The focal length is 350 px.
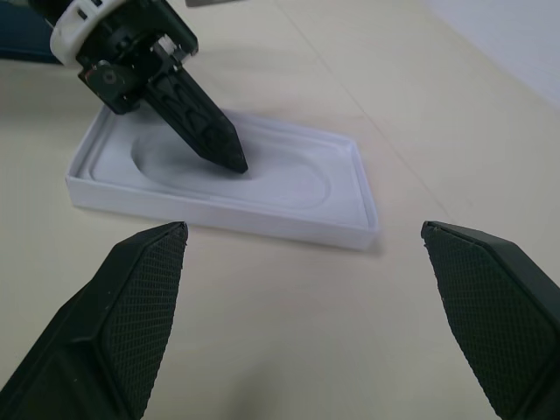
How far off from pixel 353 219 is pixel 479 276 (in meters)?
0.143

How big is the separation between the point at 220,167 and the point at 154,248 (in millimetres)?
147

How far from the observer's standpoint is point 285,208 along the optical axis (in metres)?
0.209

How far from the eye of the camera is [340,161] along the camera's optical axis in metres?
0.257

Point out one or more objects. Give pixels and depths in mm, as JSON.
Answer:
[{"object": "white box", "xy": [219, 214], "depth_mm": 186}, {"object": "white insert", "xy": [262, 171], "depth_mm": 226}]

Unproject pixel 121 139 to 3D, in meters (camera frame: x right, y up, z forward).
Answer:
(-0.096, 0.044, 0.214)

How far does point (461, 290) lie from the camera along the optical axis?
0.081 m

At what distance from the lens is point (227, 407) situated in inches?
4.87

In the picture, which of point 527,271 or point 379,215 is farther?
point 379,215

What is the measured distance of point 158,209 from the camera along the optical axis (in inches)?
7.18

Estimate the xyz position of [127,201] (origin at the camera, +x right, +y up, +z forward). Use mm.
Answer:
(-77, 4, 179)

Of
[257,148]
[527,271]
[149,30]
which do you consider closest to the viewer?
[527,271]

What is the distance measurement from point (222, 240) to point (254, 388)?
0.076m

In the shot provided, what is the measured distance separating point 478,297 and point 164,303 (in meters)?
0.071

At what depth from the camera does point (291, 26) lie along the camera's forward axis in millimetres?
423

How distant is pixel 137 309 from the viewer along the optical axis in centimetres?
6.7

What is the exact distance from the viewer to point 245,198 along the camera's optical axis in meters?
0.205

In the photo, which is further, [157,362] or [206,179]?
[206,179]
